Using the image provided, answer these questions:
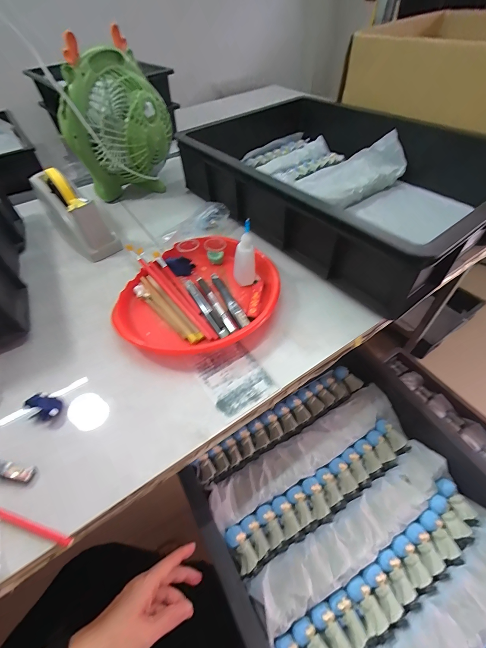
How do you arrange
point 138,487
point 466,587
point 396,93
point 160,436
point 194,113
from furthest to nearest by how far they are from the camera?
point 194,113, point 396,93, point 466,587, point 160,436, point 138,487

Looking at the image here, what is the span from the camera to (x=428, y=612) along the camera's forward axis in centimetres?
35.1

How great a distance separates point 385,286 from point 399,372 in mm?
846

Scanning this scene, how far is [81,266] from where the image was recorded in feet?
1.73

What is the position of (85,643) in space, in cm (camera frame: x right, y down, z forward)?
(-14.9, 30.3, 27.1)

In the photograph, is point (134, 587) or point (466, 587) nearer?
point (134, 587)

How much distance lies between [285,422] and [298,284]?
0.24m

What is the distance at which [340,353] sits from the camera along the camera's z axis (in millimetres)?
396

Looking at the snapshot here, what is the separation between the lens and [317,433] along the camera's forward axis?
0.48 metres

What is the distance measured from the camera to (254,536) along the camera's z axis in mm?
411

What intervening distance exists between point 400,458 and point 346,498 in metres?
0.11

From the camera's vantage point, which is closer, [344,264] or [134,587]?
[134,587]

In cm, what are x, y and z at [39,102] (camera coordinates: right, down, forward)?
(-69.4, -75.9, 97.7)

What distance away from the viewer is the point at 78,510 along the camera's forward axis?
28.3 centimetres

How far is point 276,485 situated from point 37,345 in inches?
16.50

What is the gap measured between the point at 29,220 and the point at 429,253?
79.1cm

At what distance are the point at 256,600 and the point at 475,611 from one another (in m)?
0.27

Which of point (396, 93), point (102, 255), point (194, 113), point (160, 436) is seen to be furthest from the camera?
point (194, 113)

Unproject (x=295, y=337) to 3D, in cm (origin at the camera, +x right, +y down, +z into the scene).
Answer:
(7.5, 2.0, 41.1)

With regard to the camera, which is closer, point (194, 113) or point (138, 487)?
point (138, 487)

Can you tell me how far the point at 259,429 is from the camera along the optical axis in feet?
1.66

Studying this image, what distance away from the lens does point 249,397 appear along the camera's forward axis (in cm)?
35.2

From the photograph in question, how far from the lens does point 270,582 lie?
0.37m
